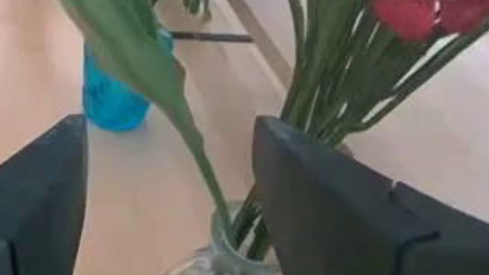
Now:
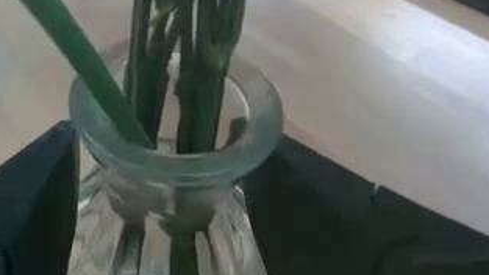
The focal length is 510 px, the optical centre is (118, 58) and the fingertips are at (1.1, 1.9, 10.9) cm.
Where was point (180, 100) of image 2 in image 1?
[256, 233]
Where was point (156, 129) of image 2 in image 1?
[242, 240]
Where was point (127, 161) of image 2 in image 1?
[223, 251]
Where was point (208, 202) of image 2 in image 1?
out of view
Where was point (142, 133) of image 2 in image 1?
[234, 240]
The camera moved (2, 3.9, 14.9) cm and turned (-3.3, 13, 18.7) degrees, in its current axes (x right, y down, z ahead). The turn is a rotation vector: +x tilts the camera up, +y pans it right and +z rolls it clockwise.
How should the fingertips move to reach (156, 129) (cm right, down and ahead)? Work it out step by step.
In image 1: (242, 240)
Lens distortion: too large to triangulate
Estimated depth ≈ 10.1 cm
Right of the camera = (x - centre x) · depth / focal length = (156 - 118) · 10.1 / 510 = 0.8 cm
Down from the camera = (y - centre y) · depth / focal length = (129 - 58) · 10.1 / 510 = 1.4 cm
Offset = (right, down, depth) - fingertips = (0.8, 1.4, 10.1) - (1.1, 1.9, 10.9) = (-0.3, -0.5, -0.8) cm
Between the fingers? yes
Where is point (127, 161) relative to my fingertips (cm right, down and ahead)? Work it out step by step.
In image 1: (223, 251)
Lens distortion: too large to triangulate
Estimated depth ≈ 8.9 cm
Right of the camera = (x - centre x) · depth / focal length = (127 - 118) · 8.9 / 510 = 0.2 cm
Down from the camera = (y - centre y) · depth / focal length = (161 - 58) · 8.9 / 510 = 1.8 cm
Offset = (right, down, depth) - fingertips = (0.2, 1.8, 8.9) - (1.1, 1.9, 10.9) = (-0.9, -0.1, -2.0) cm
Between the fingers? yes
